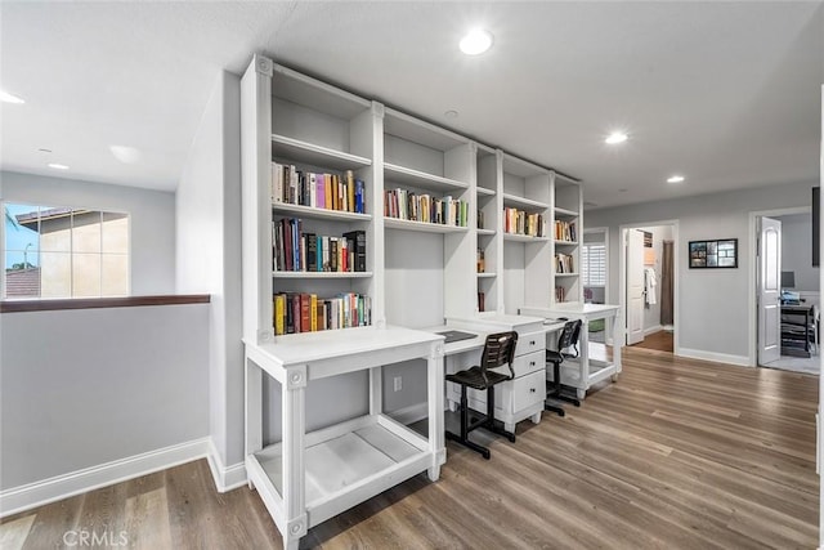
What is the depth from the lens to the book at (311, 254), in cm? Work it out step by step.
Opposite edges: (312, 233), (312, 271)
Real span across the view ≈ 24.3 cm
Apparent span = 271 − 233 = 38 px
Focal length ≈ 350 px
Depth = focal length × real span ÷ apparent span = 350 × 24.3 ÷ 38 = 223.8 cm
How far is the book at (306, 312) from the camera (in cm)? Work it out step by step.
Opposite edges: (305, 293), (305, 332)
Real span across the view ≈ 24.8 cm
Apparent span = 332 − 293 = 39 px
Depth = focal length × real span ÷ apparent span = 350 × 24.8 ÷ 39 = 222.6 cm
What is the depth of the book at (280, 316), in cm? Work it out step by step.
Opposite edges: (279, 293), (279, 335)
Real span across the view ≈ 24.7 cm
Apparent span = 335 − 293 = 42 px
Depth = focal length × real span ÷ apparent span = 350 × 24.7 ÷ 42 = 205.8 cm
